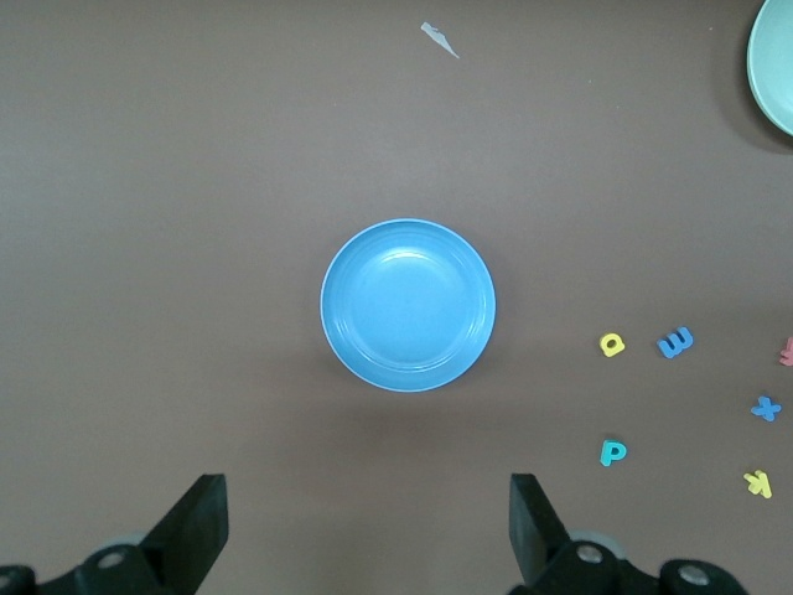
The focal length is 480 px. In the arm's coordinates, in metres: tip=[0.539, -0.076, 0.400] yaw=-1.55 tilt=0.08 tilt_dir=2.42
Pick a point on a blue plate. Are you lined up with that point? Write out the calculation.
Blue plate: at (409, 296)
Where the gripper would land: (410, 306)
Offset right in the picture ≈ 0.000 m
Offset up in the picture ≈ 0.011 m
Picture right, in the arm's axes = (cos(yaw), sin(yaw)) = (cos(-1.55), sin(-1.55)) = (0.021, -1.000)
Picture up, in the arm's axes = (-sin(yaw), cos(yaw)) = (1.000, 0.021)
Move = offset right × picture right + offset up × picture up = 0.000 × (0.021, -1.000) + 0.011 × (1.000, 0.021) = (0.011, 0.000) m
Goal = tip + move = (0.539, -0.076) + (0.011, 0.000) = (0.550, -0.076) m
Length of the move = √(0.011² + 0.000²) = 0.011 m
Lined up (within 0.02 m)? 0.011 < 0.02, so yes
